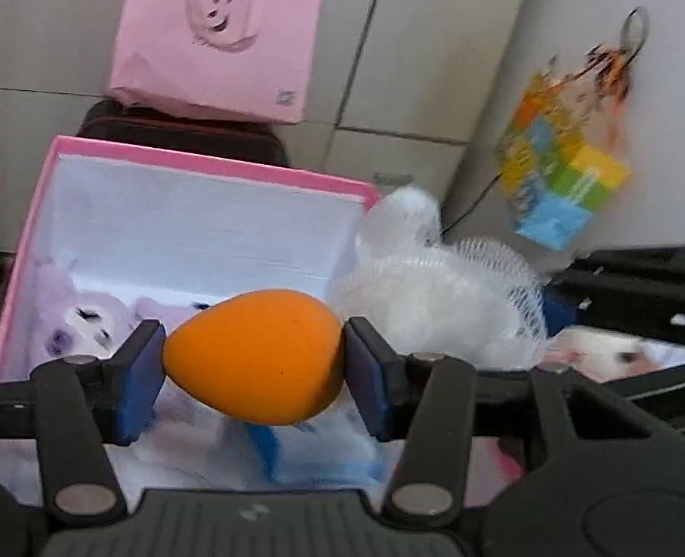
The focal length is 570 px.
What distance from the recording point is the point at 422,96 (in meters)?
1.175

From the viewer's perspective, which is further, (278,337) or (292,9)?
(292,9)

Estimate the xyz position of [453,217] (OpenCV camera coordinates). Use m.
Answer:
(0.277, -0.145, 1.398)

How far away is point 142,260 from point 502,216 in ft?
3.269

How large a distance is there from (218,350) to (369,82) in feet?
3.460

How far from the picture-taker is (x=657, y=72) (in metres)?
0.813

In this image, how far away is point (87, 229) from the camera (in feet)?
1.101

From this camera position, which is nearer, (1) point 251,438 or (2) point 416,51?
(1) point 251,438

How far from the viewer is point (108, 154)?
0.308 meters

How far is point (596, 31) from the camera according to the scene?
3.088 feet

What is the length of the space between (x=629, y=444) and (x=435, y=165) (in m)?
1.285

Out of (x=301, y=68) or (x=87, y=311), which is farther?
(x=301, y=68)

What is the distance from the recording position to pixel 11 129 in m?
0.901

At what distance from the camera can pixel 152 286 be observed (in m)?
0.377

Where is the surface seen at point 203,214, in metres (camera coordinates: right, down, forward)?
(-0.087, -0.040, 0.353)

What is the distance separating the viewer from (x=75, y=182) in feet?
1.023

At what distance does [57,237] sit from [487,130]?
1.113 meters

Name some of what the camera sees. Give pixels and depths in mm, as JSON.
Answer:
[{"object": "pink tote bag", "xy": [216, 36], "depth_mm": 821}, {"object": "open pink box", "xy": [214, 166], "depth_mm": 334}, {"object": "orange egg-shaped sponge", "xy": [253, 355], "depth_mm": 140}, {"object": "purple plush toy", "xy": [82, 320], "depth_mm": 276}]
